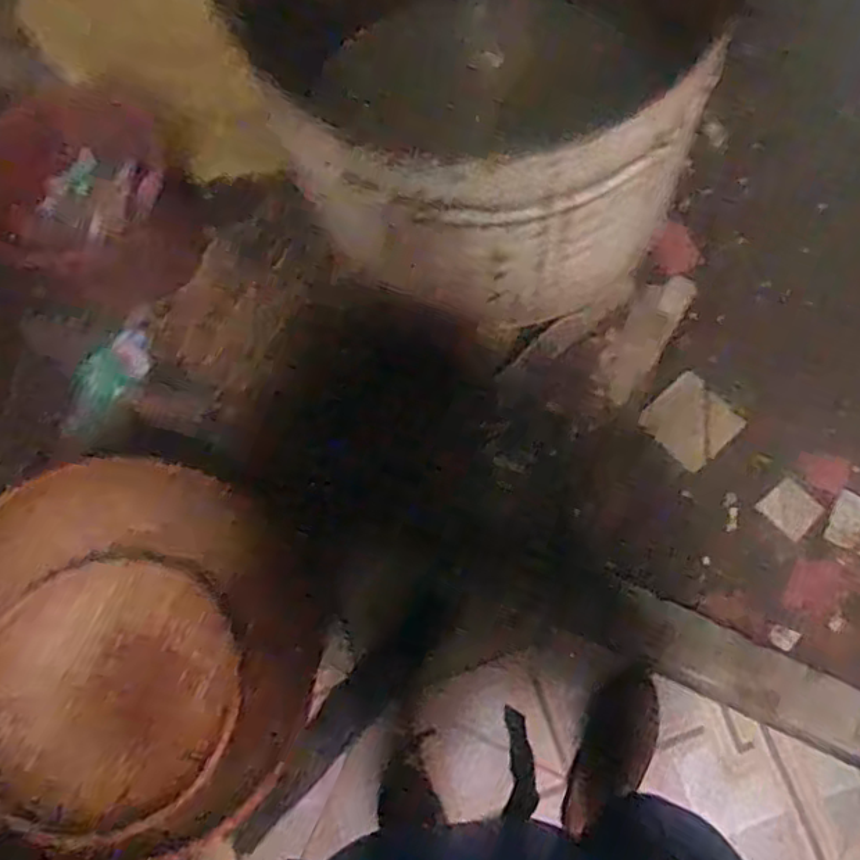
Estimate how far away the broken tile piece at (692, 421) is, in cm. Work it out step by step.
Endpoints: (661, 391), (721, 451)
Real size ≈ 14.9 cm
Size in pixels = √((721 − 661)² + (451 − 391)²) = 85 px
Focal length ≈ 780 px
Distance = focal length × real size / size in pixels = 780 × 14.9 / 85 = 136.7 cm
